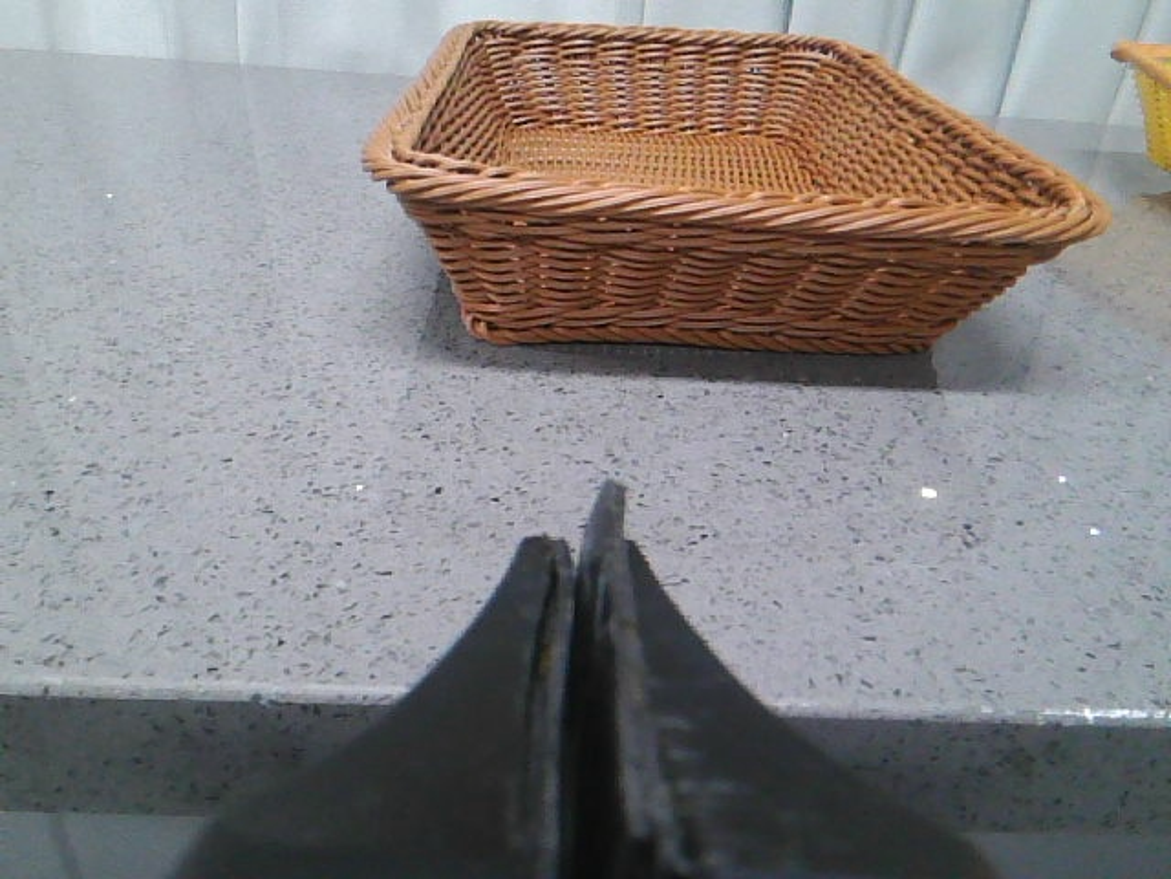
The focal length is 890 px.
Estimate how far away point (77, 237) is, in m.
0.380
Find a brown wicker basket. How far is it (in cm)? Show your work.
Location: (734, 257)
Edge pixels: (373, 178), (1101, 199)
Apparent size = √((1101 − 373)² + (199 − 178)²) = 728 px
Physical size ≈ 23.2 cm
Depth = focal length × physical size / apparent size = 890 × 23.2 / 728 = 28.4 cm
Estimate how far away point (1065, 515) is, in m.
0.253
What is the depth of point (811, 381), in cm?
31.3
